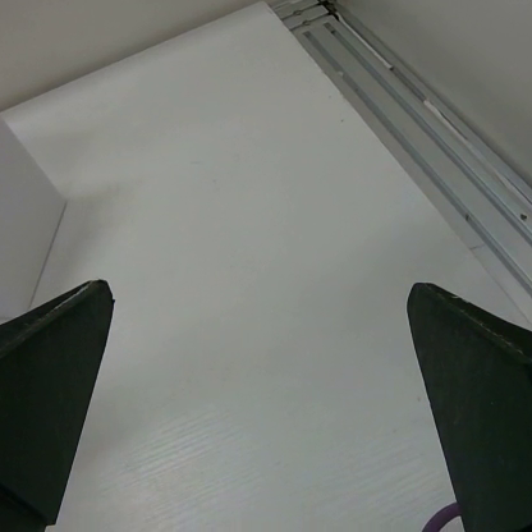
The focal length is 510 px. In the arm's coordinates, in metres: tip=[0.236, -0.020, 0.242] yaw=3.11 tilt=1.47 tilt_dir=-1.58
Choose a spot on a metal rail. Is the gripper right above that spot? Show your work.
Metal rail: pixel (452, 161)
Going straight down, the gripper lands at: (332, 453)
Gap right in the image ≈ 0.136 m
Gap up in the image ≈ 0.265 m
Image right, in the arm's axes = (cos(yaw), sin(yaw)) = (cos(3.11), sin(3.11)) = (-1.000, 0.032)
Image up, in the arm's axes = (-sin(yaw), cos(yaw)) = (-0.032, -1.000)
Move = gap right × image right + gap up × image up = 0.136 × (-1.000, 0.032) + 0.265 × (-0.032, -1.000) = (-0.144, -0.261) m
Goal = tip + move = (0.236, -0.020) + (-0.144, -0.261) = (0.092, -0.281) m
Distance to move = √((-0.144)² + (-0.261)²) = 0.298 m
Lined up (within 0.02 m)? 0.298 ≥ 0.02, so no
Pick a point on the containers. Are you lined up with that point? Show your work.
Containers: pixel (21, 225)
Going straight down, the gripper lands at: (332, 453)
Gap right in the image ≈ -0.266 m
Gap up in the image ≈ 0.193 m
Image right, in the arm's axes = (cos(yaw), sin(yaw)) = (cos(3.11), sin(3.11)) = (-1.000, 0.032)
Image up, in the arm's axes = (-sin(yaw), cos(yaw)) = (-0.032, -1.000)
Move = gap right × image right + gap up × image up = -0.266 × (-1.000, 0.032) + 0.193 × (-0.032, -1.000) = (0.260, -0.202) m
Goal = tip + move = (0.236, -0.020) + (0.260, -0.202) = (0.496, -0.222) m
Distance to move = √(0.260² + (-0.202)²) = 0.329 m
Lined up (within 0.02 m)? 0.329 ≥ 0.02, so no
